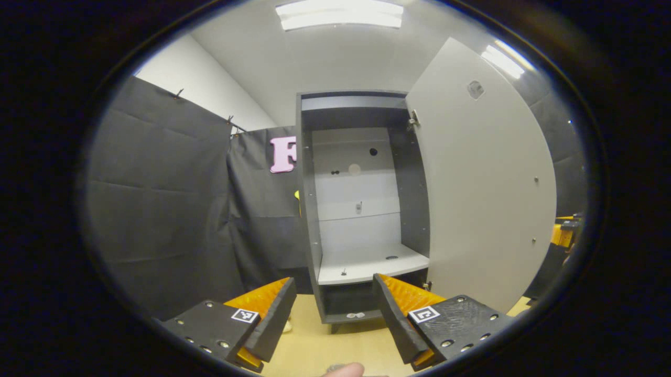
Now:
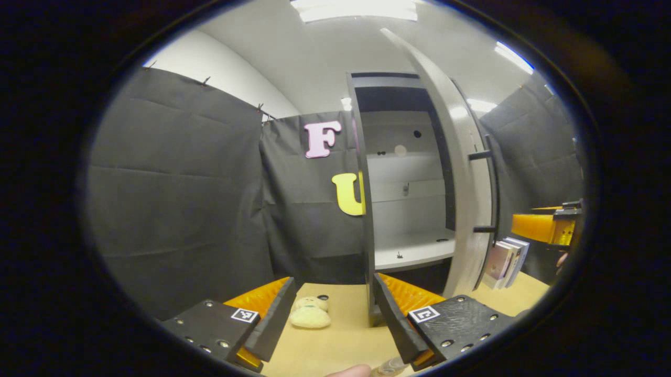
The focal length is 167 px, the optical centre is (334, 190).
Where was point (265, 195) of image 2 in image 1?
[231, 209]
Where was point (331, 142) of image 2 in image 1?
[295, 157]
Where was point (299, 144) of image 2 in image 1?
[264, 158]
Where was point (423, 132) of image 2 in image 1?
[380, 149]
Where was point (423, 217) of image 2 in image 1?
[376, 233]
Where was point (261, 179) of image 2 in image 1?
[228, 193]
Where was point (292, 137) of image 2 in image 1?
[258, 152]
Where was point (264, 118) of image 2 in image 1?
[233, 131]
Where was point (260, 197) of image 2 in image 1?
[227, 210]
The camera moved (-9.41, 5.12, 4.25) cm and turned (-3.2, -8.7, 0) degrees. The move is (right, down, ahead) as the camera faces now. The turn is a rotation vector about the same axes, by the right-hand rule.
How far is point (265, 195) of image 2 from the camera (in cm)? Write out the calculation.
In image 1: (231, 209)
Lens distortion: too large to triangulate
Depth ≈ 117.7 cm
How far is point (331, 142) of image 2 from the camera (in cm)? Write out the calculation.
In image 1: (295, 157)
Lens distortion: too large to triangulate
Depth ≈ 127.3 cm
